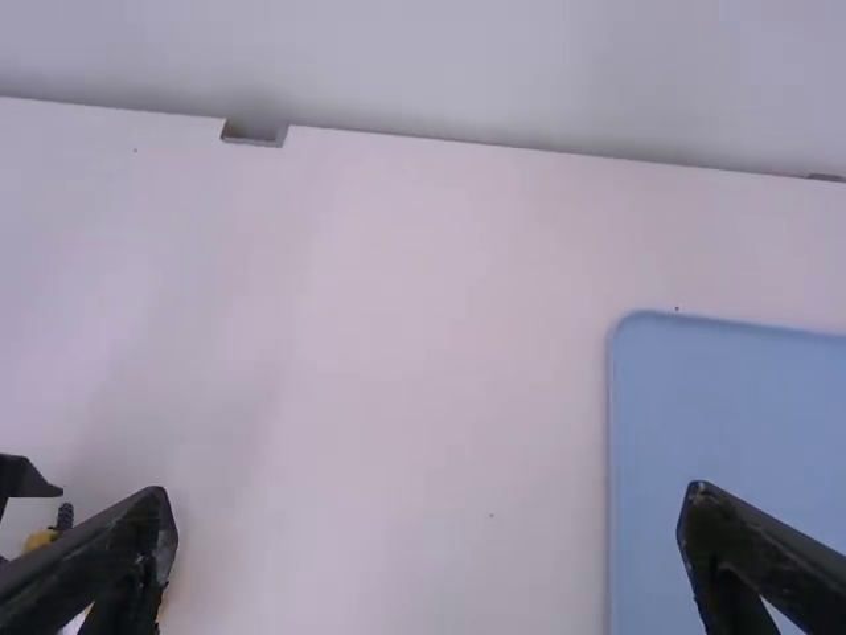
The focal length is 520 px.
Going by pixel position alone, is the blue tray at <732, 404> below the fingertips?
No
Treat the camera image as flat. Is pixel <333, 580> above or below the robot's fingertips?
Below
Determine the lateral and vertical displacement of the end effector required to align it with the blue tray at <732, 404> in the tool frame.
239 millimeters to the right, then 159 millimeters down
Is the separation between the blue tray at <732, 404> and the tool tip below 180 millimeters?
No
